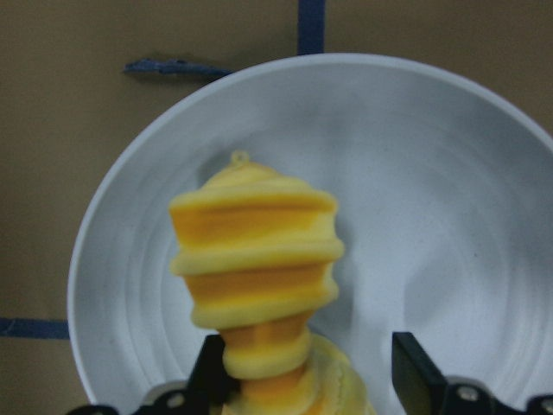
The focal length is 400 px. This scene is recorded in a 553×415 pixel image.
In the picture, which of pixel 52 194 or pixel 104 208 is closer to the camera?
pixel 104 208

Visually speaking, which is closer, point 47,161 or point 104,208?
point 104,208

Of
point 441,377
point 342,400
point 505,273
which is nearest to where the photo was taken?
point 441,377

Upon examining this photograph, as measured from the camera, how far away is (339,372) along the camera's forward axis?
145 millimetres

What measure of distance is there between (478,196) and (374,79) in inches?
2.53

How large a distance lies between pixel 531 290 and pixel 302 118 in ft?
0.369

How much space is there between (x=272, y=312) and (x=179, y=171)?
65 mm

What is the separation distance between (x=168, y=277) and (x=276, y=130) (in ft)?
0.254

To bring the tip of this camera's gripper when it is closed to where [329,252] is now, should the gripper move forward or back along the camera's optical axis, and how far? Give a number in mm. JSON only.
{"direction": "back", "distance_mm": 36}

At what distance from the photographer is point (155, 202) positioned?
15.5cm

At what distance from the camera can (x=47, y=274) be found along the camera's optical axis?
181 mm

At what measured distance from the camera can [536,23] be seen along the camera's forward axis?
14.2cm

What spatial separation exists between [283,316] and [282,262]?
1.7 cm

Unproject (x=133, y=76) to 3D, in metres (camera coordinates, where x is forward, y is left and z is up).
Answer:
(0.158, 0.057, 0.051)

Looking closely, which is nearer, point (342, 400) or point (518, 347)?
point (342, 400)

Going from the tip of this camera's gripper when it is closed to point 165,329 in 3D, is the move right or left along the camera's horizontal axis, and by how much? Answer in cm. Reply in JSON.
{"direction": "left", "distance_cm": 6.0}

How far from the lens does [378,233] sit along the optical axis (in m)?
0.162

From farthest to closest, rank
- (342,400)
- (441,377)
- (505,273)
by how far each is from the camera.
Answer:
(505,273) > (342,400) > (441,377)

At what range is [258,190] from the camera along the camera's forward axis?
121 millimetres

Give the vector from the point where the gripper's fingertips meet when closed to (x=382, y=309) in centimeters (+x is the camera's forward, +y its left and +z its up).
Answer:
(0.9, -3.2, 1.5)

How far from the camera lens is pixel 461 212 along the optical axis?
0.514ft

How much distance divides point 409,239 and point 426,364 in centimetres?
5.2

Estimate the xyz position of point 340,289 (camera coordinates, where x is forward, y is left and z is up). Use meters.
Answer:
(0.169, -0.026, -0.034)

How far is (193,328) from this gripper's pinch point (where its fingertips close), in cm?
5.1

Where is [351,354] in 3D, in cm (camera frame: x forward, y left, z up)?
(17.4, -3.2, -6.4)

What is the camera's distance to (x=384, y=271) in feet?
0.543

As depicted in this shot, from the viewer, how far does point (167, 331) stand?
0.173m
